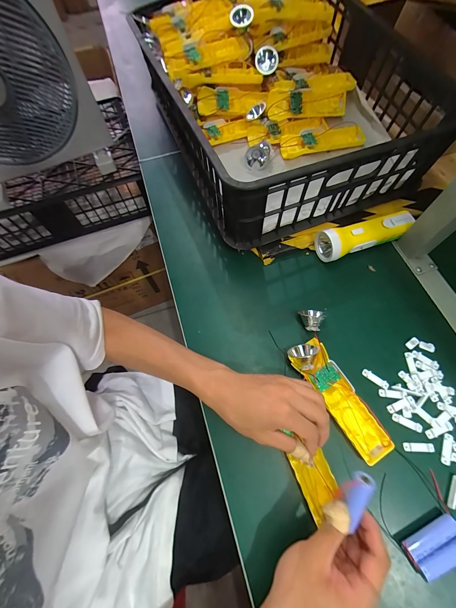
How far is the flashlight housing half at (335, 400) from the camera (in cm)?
34.4
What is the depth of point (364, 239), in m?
0.406
